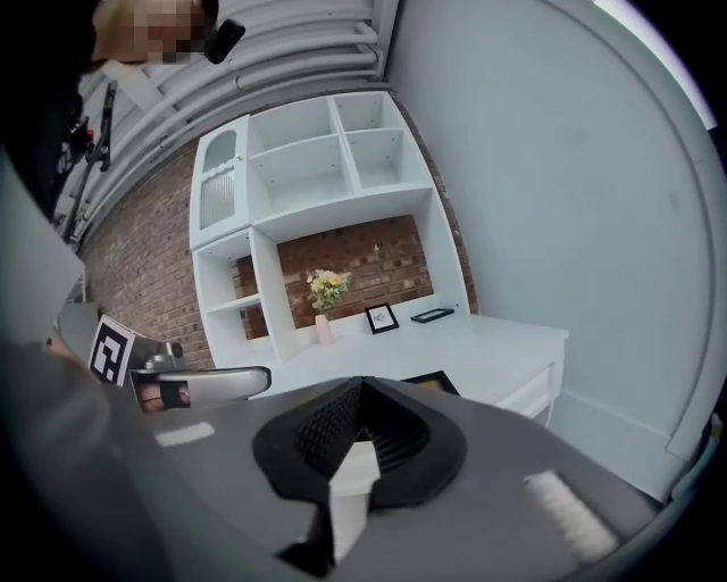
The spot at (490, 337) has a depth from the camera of 360 mm.
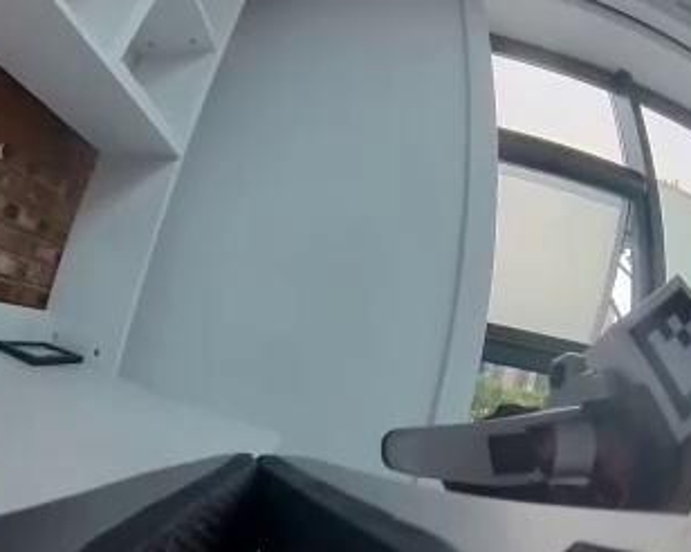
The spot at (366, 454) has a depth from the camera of 833 mm.
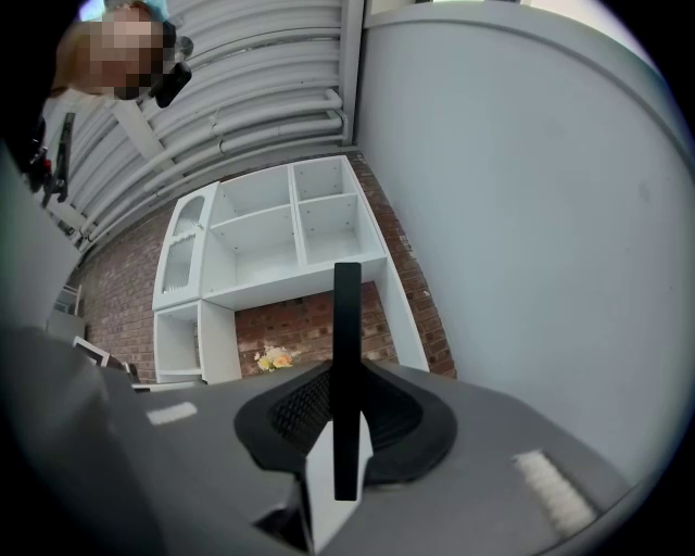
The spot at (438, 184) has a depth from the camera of 580 mm.
